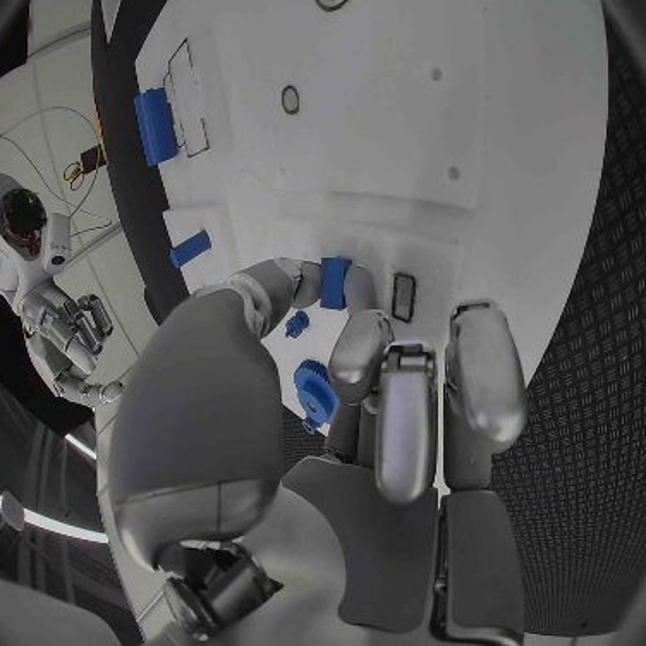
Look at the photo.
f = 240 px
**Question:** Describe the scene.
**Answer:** A grey robotic hand reaches over a white work surface, pinching a small blue block between its thumb and a finger. Other blue parts, including a toothed gear and rectangular blocks, lie nearby. Another robot is visible at the left, along with a cable on the floor.

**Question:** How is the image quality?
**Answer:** Slightly soft and dim, with fisheye distortion.

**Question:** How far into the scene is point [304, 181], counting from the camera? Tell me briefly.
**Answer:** It's about 11.7 cm away.

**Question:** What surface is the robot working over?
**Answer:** It is working over a white board or tabletop with dark-outlined shapes on it.

